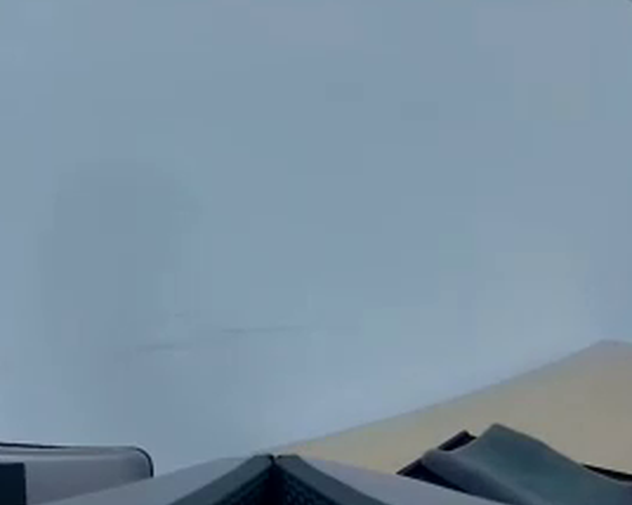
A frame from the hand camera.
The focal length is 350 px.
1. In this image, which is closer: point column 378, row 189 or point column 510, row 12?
point column 378, row 189
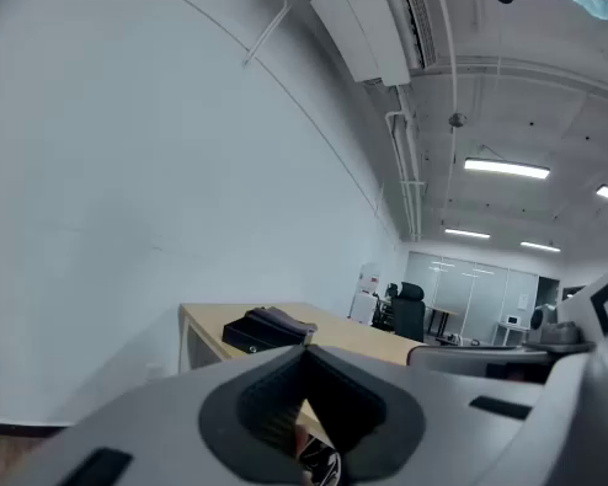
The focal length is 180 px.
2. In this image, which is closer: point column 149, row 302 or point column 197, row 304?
point column 149, row 302
